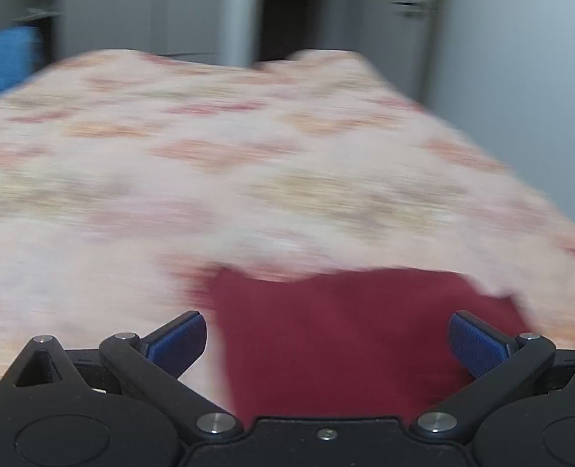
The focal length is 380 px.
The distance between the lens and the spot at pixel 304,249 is 437 mm.
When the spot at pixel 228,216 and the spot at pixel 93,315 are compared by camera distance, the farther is the spot at pixel 228,216.
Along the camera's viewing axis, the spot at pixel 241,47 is 2508 mm out.
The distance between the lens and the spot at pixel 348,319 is 306 mm.
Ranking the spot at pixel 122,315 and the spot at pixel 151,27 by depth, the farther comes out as the spot at pixel 151,27.
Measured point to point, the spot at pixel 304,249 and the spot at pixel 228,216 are 118 mm apart.
